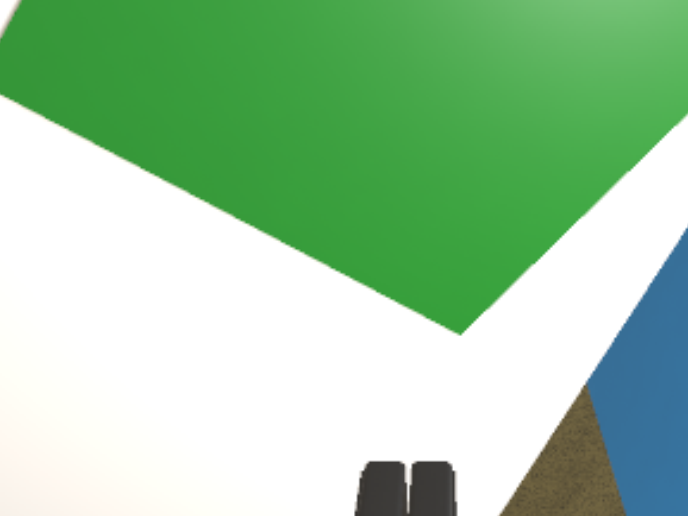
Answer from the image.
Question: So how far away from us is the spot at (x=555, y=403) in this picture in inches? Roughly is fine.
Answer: 28 inches

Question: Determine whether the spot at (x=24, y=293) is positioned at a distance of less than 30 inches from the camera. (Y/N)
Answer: Y

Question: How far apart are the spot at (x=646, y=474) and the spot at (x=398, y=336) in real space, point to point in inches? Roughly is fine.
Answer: 20 inches

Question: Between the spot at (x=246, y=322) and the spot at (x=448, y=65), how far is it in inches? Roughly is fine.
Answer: 8 inches

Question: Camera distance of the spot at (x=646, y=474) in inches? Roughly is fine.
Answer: 41 inches

